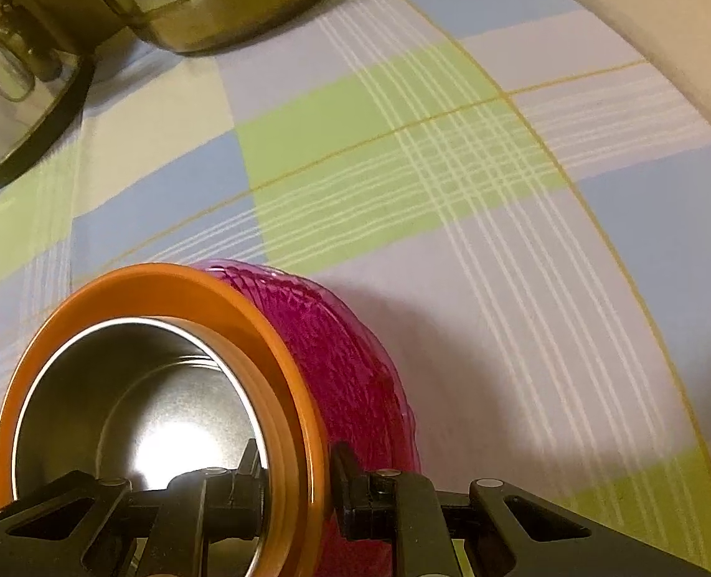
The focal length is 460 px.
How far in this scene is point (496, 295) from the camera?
214mm

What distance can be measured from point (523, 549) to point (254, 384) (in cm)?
7.9

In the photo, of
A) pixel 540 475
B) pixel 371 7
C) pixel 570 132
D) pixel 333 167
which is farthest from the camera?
pixel 371 7

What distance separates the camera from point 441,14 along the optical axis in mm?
315

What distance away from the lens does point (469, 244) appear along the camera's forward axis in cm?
23.0

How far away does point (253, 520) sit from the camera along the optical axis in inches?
3.36

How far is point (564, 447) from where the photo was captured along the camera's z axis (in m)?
0.176

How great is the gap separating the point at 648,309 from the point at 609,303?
0.021m

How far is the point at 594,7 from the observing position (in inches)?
10.91

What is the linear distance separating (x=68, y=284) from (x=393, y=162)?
0.256 m

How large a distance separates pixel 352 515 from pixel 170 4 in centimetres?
39.1

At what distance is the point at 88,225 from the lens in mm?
335

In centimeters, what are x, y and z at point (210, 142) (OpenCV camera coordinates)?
(-10.6, -11.2, 32.9)

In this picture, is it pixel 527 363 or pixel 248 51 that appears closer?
pixel 527 363

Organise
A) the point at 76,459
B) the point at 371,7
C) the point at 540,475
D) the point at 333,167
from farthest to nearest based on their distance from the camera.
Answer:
the point at 371,7, the point at 333,167, the point at 540,475, the point at 76,459

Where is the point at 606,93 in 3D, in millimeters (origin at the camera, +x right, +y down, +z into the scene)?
(159, -124, 244)

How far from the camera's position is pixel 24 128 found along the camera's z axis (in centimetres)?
39.0

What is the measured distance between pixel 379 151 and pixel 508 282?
0.113 meters

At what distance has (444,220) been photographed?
0.787ft

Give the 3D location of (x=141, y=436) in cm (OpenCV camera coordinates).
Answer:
(-8.2, 5.7, 16.1)

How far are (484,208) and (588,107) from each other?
0.338ft

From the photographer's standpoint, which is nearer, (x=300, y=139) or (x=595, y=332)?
(x=595, y=332)

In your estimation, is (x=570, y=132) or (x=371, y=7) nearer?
(x=570, y=132)
